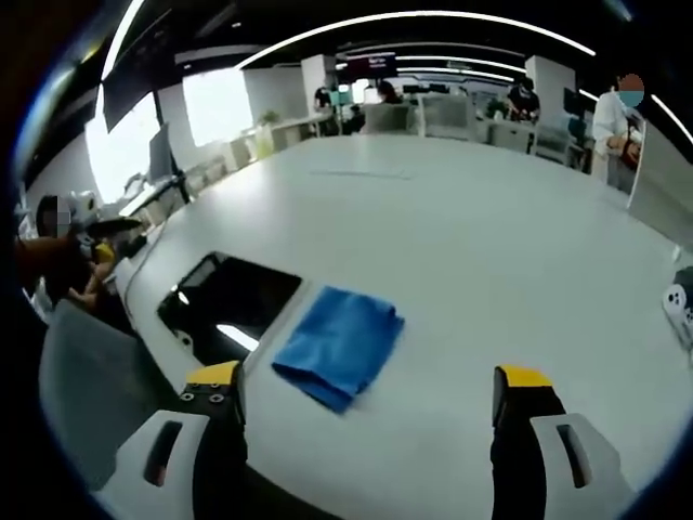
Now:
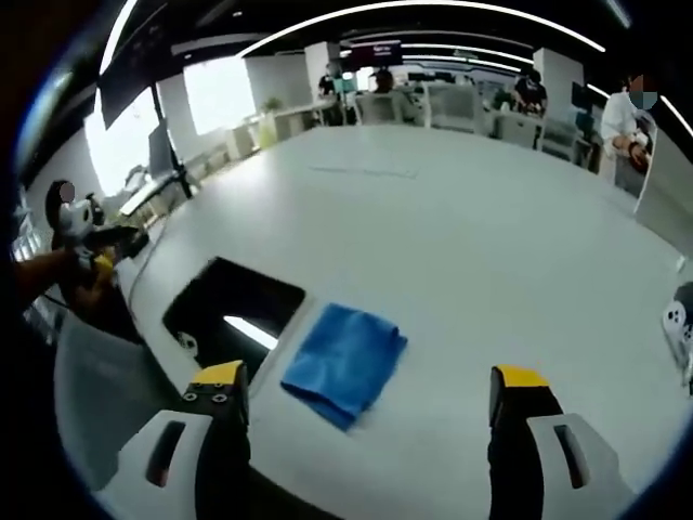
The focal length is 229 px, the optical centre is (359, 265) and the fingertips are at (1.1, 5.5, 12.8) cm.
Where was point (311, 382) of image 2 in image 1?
[305, 361]
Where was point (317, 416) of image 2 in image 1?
[311, 399]
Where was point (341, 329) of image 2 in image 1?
[337, 310]
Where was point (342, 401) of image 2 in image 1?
[338, 380]
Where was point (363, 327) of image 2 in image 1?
[360, 308]
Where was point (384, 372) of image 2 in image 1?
[382, 351]
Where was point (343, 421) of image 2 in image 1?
[339, 403]
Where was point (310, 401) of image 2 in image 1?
[303, 382]
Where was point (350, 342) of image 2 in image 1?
[346, 322]
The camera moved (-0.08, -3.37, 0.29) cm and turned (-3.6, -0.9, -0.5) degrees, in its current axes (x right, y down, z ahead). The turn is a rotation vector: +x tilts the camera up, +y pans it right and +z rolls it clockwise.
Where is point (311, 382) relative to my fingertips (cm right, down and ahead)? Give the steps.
In image 1: (305, 361)
Lens distortion: too large to triangulate
Depth ≈ 17.9 cm
Right of the camera ≈ -4.2 cm
Down from the camera ≈ 10.3 cm
Offset = (right, down, depth) - fingertips = (-4.2, 10.3, 17.9) - (1.1, 5.5, 12.8) = (-5.3, 4.8, 5.1) cm
If I closed now, would that point be between the fingertips? no
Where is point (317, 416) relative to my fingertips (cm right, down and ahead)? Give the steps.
In image 1: (311, 399)
Lens distortion: too large to triangulate
Depth ≈ 17.5 cm
Right of the camera ≈ -3.8 cm
Down from the camera ≈ 13.9 cm
Offset = (right, down, depth) - fingertips = (-3.8, 13.9, 17.5) - (1.1, 5.5, 12.8) = (-4.9, 8.4, 4.7) cm
If I closed now, would that point be between the fingertips? no
